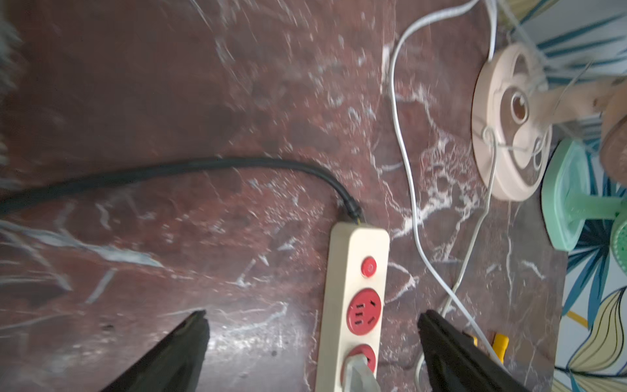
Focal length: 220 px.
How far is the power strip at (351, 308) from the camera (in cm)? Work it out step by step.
True size ≈ 5.4 cm
Edge pixels: (323, 306), (382, 312)
Size in the image = √((382 - 323)² + (312 - 306)²) = 59 px
Depth = focal length · true size / size in the image = 220 · 5.4 / 59 = 20.1 cm
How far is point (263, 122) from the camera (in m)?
0.172
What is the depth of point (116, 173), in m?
0.130
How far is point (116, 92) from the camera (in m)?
0.131
